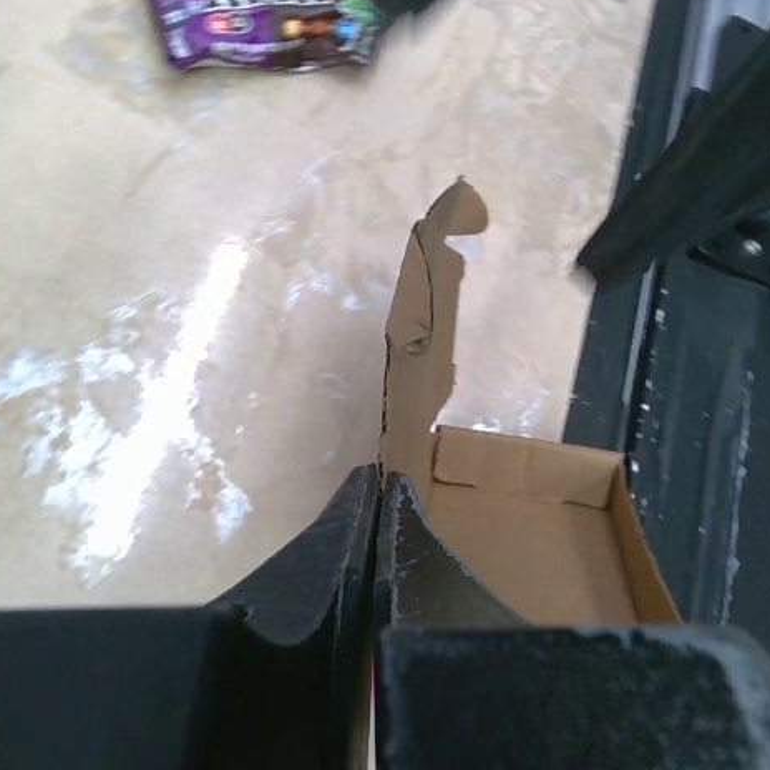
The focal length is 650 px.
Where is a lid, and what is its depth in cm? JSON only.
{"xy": [419, 331], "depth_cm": 13.2}
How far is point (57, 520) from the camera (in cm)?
25.2
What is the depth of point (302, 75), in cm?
34.1
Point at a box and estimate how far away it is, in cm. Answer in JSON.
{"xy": [536, 513], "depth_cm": 26.6}
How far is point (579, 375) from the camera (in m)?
0.34
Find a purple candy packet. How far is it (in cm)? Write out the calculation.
Position in the image: (264, 24)
Endpoints: (157, 22), (381, 25)
Size in pixels = √((381 − 157)² + (25 − 22)²) = 224 px
True size ≈ 11.1 cm
Depth = focal length × true size / size in pixels = 650 × 11.1 / 224 = 32.2 cm
